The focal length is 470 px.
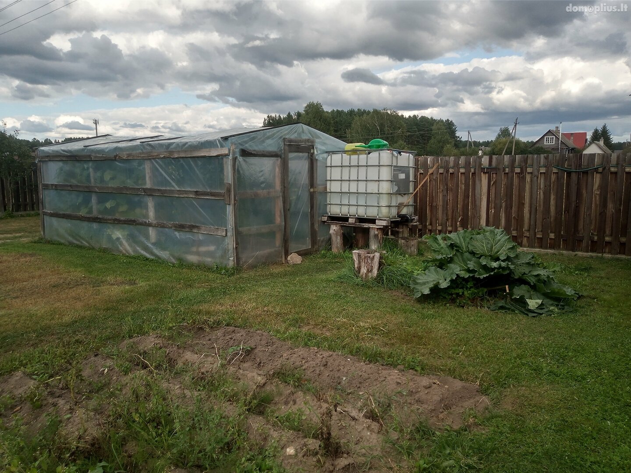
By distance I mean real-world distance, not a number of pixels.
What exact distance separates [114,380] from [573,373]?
3940mm

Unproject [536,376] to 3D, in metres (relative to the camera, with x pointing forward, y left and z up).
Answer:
(3.99, -1.87, -1.19)

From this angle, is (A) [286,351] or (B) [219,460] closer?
(B) [219,460]

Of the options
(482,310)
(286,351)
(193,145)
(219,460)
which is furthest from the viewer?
(193,145)

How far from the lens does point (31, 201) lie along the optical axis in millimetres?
17922

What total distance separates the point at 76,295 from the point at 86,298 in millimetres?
267

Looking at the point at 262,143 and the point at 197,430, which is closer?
the point at 197,430

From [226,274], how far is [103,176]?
455 centimetres

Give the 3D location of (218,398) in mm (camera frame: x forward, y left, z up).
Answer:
(3611, 741, -1245)

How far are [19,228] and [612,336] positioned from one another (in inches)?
603

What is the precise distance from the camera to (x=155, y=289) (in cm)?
715

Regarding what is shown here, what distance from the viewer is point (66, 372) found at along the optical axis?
4.30 meters

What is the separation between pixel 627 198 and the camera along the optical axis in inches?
326

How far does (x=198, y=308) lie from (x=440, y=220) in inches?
253

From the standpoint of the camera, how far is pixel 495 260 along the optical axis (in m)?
6.00

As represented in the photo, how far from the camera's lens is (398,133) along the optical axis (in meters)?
56.5

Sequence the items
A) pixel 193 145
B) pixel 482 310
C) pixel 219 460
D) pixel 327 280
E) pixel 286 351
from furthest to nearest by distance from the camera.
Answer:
pixel 193 145 → pixel 327 280 → pixel 482 310 → pixel 286 351 → pixel 219 460

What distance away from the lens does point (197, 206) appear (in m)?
8.90

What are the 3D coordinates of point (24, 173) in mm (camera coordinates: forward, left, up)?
(17391, 10754, 2322)

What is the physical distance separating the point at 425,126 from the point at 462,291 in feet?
208

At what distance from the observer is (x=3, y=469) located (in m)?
2.88

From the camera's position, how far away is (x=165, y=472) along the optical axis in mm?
2871

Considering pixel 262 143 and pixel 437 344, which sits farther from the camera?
pixel 262 143
